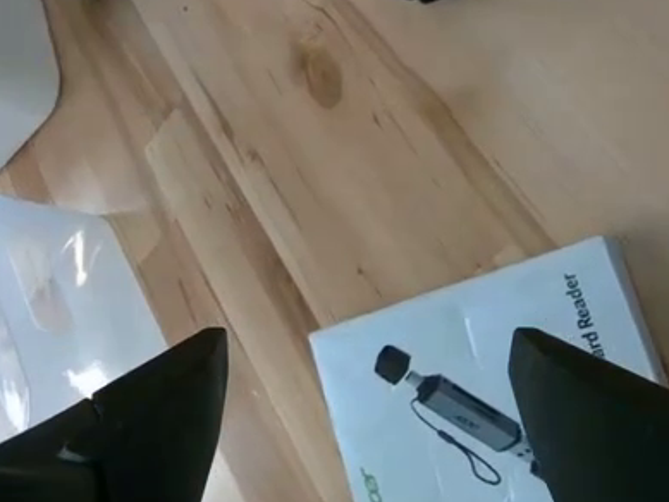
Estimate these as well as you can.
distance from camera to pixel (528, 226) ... 19.4cm
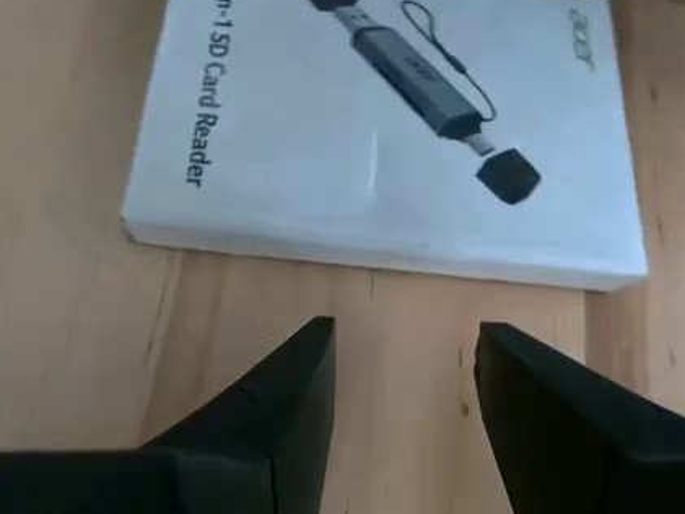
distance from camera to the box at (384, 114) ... 11.8cm
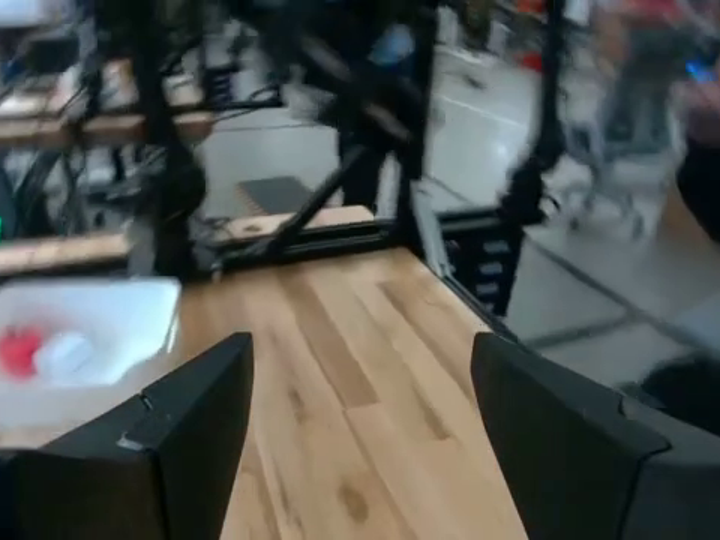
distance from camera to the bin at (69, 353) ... 50.5cm
